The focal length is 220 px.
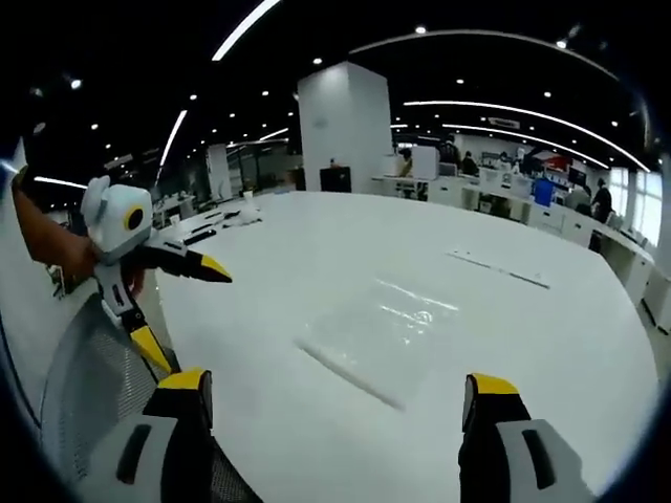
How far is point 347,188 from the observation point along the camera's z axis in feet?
8.037

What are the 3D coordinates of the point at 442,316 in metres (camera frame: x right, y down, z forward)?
(0.167, 0.079, 0.314)

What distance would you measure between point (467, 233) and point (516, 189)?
78.37 inches

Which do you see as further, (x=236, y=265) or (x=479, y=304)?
(x=236, y=265)

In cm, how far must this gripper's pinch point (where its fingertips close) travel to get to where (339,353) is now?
15.4

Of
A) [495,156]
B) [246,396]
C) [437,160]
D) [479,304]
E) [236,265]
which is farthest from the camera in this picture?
[495,156]

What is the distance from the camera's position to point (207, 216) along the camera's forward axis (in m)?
1.191

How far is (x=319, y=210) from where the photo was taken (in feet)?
3.301

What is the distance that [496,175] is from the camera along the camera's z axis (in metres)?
1.650

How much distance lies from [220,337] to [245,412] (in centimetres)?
14.2

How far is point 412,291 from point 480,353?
0.566 feet

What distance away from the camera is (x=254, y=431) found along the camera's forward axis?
0.171 metres

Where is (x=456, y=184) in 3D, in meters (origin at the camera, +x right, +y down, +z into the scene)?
(1.229, -0.846, 1.919)

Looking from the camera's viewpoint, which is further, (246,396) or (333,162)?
(333,162)

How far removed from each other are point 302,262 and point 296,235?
0.211 metres

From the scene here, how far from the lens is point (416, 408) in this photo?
0.188 metres

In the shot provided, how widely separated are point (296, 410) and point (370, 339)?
139mm

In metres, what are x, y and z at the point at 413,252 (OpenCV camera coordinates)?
(0.192, -0.038, 0.530)

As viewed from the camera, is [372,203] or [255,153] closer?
[372,203]

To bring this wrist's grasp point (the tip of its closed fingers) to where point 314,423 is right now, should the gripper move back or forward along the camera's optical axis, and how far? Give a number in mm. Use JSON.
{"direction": "forward", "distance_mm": 55}

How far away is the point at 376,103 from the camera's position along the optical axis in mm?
2322

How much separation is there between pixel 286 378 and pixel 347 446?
11.1 cm

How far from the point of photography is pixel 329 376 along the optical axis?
239 mm

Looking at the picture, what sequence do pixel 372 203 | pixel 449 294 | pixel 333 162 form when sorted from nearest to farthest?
pixel 449 294 < pixel 372 203 < pixel 333 162

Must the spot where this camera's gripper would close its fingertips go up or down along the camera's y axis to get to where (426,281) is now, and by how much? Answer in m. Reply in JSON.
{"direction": "up", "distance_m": 0.027}

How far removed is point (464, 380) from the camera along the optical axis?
0.206m

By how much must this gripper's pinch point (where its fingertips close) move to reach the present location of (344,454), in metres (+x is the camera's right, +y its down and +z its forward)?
(-0.004, 0.119, 0.023)
